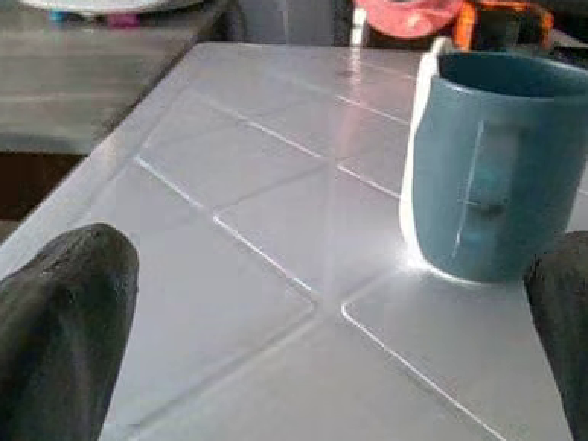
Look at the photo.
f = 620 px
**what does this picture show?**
it shows a robot gripper's view of a dark teal mug standing on a light grey surface with a pattern of crossing lines.

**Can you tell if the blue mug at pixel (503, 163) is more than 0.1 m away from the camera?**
yes

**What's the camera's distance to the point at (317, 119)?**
0.493 m

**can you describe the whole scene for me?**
a blue-teal mug sits on a pale grey surface marked with a grid of raised or grooved lines, with the dark tips of a gripper at the left and right edges. behind it there are some pink and orange items, and a darker grey surface with part of a white object on it is at the upper left.

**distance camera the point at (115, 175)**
0.386 m

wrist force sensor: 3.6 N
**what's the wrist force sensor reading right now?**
3.6 N

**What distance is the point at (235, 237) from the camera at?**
0.317 m

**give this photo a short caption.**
teal mug on a grey grid-patterned table

